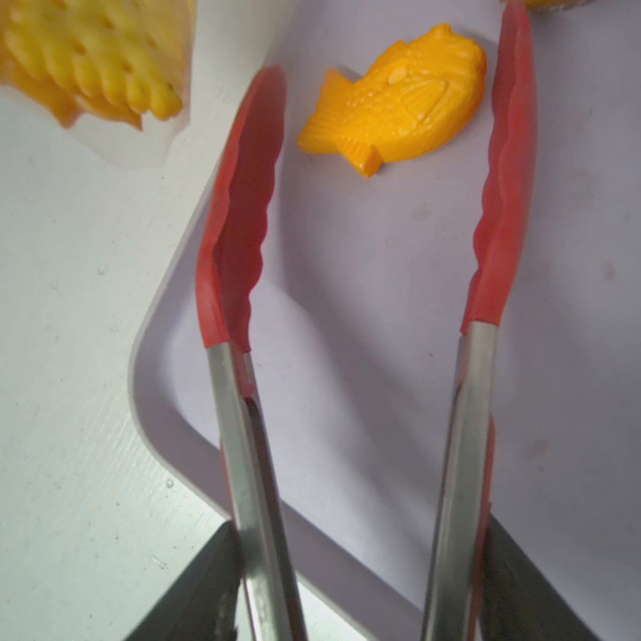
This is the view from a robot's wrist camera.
The tray at (626, 334): offset from the fingertips, in the hand frame?

Right 9.1 cm; up 3.6 cm; forward 4.1 cm.

With depth held fixed, what translation aligns the gripper with the fish cookie at (398, 106)?

Right 1.9 cm; up 9.7 cm.

Along the approach vector, what's the offset from the TCP to the fish cookie at (398, 106)?

Roughly 7.5 cm.

